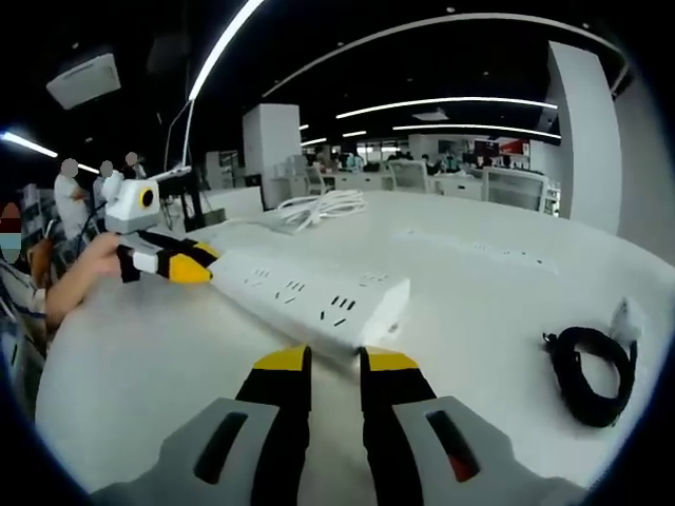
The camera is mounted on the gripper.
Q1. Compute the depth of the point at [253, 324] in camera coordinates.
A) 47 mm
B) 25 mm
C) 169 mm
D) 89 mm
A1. C

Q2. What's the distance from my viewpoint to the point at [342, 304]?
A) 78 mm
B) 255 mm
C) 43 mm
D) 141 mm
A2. D

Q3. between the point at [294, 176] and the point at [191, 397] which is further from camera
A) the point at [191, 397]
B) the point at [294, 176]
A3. B

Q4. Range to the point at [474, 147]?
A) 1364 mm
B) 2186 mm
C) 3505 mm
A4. C

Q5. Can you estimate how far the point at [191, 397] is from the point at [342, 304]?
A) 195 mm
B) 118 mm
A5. B

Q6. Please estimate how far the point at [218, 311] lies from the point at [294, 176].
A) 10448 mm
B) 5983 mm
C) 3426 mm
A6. C

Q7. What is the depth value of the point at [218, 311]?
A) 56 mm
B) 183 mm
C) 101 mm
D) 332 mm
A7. B

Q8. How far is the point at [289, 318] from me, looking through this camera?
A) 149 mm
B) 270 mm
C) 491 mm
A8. A

